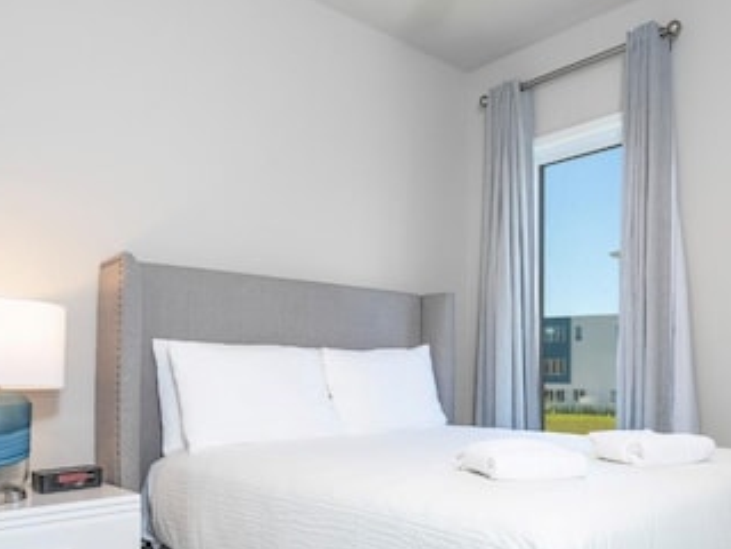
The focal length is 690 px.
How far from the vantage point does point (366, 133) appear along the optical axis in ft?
12.6

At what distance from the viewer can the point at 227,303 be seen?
10.1 feet

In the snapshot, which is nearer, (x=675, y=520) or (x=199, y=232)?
(x=675, y=520)

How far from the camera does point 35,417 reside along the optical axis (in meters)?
2.71

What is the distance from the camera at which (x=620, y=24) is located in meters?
3.44

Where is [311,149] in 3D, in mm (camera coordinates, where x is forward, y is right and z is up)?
(3622, -237, 599)

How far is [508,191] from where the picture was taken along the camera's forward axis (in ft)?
12.5

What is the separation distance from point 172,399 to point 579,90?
251 centimetres

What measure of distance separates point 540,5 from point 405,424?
2.16m

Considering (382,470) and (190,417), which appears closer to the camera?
(382,470)

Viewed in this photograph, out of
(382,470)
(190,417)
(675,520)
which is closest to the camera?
(675,520)

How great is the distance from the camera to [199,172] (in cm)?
324

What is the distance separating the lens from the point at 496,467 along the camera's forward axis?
1.58m

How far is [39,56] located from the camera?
2.88 meters

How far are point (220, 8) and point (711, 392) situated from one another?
278 cm

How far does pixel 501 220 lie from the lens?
12.6 feet

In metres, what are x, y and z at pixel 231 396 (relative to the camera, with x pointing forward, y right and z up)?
(2.63, -0.48, -0.46)

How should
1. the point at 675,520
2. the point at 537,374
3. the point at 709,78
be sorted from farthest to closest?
the point at 537,374, the point at 709,78, the point at 675,520

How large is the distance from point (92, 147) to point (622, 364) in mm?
2413

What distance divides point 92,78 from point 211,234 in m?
0.72

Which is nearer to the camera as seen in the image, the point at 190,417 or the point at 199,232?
the point at 190,417

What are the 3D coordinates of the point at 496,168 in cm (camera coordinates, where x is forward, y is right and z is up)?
(393, 76, 59)

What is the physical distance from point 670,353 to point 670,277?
34 cm
